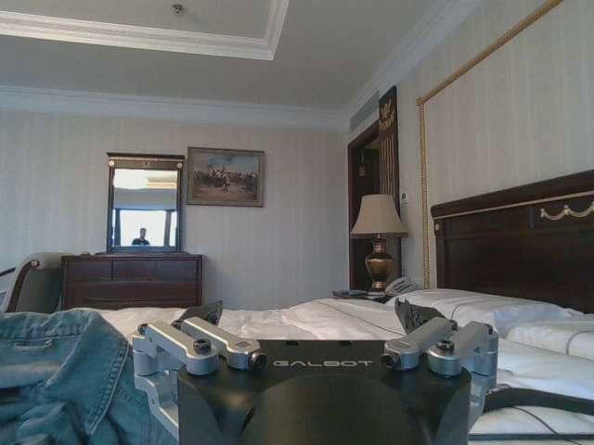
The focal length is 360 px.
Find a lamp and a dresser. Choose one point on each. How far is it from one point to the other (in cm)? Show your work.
Lamp: pixel (378, 218), depth ≈ 263.9 cm
Dresser: pixel (109, 280), depth ≈ 311.4 cm
Offset across the image ≈ 225.8 cm
Depth offset = 311.4 − 263.9 = 47.5 cm
Total distance = √(offset across the image² + depth offset²) = √(225.8² + 47.5²) = 230.7 cm
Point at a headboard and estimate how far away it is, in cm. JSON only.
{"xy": [512, 241], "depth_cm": 171.4}
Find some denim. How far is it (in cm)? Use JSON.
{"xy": [69, 393], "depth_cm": 39.5}
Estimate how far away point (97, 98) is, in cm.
365.4
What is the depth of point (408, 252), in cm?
275.5
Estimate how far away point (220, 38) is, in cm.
291.3
